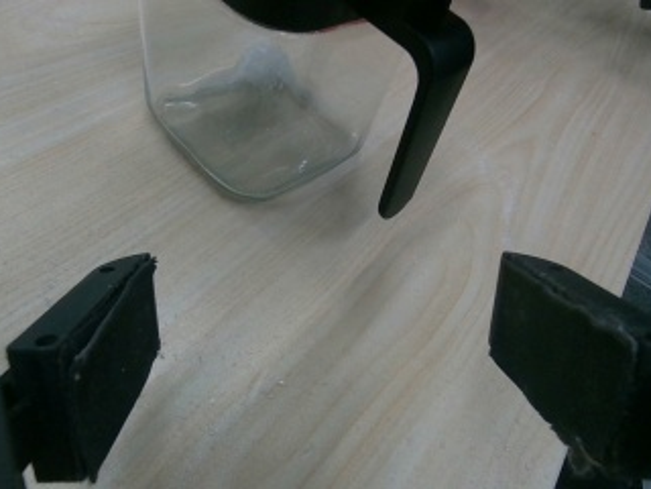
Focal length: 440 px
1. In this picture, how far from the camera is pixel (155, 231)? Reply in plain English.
About 0.139 meters.
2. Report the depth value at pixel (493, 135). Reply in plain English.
Depth: 0.222 meters.
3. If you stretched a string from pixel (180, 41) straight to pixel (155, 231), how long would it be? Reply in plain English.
Best guess: 0.109 meters.
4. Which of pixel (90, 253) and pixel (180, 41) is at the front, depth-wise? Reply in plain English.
That would be pixel (90, 253).
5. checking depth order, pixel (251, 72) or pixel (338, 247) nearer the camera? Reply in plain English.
Pixel (338, 247) is closer.
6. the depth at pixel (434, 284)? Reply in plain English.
Pixel (434, 284) sits about 0.160 meters away.
